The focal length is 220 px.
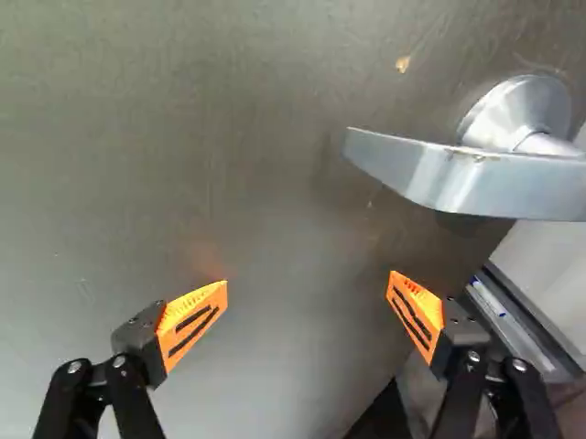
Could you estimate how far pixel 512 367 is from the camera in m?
0.097

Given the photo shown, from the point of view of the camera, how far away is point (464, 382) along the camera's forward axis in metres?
0.091

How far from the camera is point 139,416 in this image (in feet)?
0.256

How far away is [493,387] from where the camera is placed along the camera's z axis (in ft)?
0.328

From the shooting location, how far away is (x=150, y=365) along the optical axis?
105 millimetres

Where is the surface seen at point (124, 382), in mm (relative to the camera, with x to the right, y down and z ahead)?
(-74, 65, 90)

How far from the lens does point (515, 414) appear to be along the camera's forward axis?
8.6 cm

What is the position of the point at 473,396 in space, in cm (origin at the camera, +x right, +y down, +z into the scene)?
(7.0, 6.8, 8.5)

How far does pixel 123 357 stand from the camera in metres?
0.098

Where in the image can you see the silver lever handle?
[467,177]

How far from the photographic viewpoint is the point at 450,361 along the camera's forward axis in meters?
0.108
